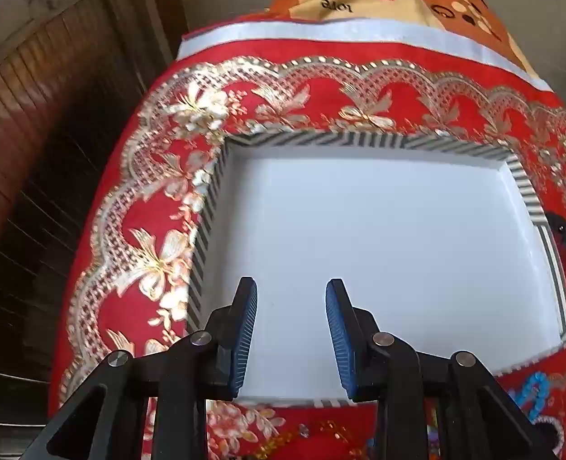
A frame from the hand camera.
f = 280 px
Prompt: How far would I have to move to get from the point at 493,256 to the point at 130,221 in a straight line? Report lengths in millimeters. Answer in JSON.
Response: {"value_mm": 368}

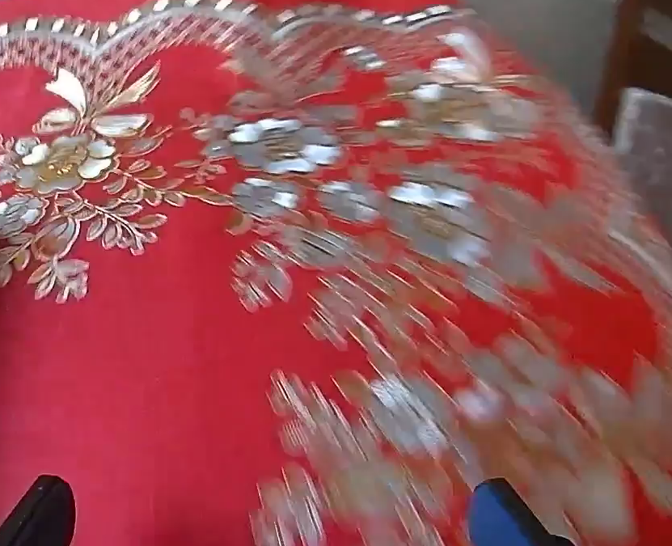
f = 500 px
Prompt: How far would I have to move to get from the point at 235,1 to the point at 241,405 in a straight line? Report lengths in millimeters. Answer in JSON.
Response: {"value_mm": 259}

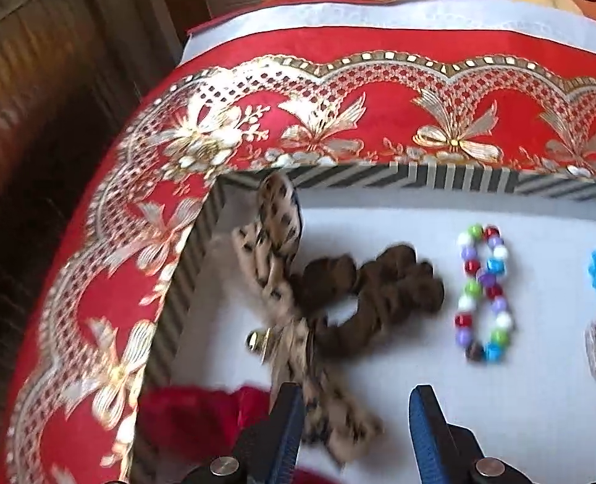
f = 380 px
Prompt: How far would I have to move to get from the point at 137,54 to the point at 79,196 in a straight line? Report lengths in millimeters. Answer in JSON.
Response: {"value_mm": 258}

